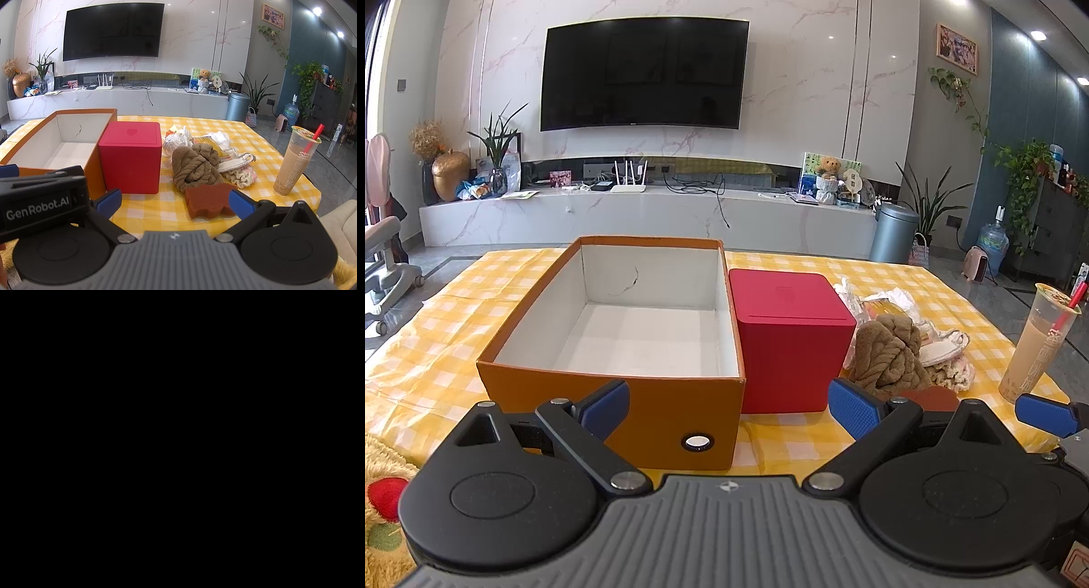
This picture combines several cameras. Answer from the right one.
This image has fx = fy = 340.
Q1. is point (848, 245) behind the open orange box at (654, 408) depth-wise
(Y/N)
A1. Y

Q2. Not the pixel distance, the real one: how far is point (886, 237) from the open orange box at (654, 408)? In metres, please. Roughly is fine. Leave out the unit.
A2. 1.74

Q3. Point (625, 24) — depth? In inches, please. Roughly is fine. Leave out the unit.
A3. 50

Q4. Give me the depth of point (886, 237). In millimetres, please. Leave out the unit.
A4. 1653

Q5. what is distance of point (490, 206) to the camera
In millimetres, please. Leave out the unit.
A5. 1550

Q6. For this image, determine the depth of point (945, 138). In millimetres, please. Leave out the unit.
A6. 1750

